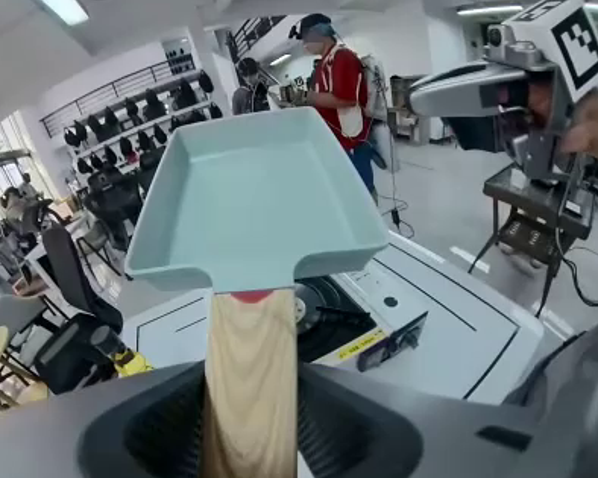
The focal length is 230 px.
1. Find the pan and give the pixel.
(251,202)
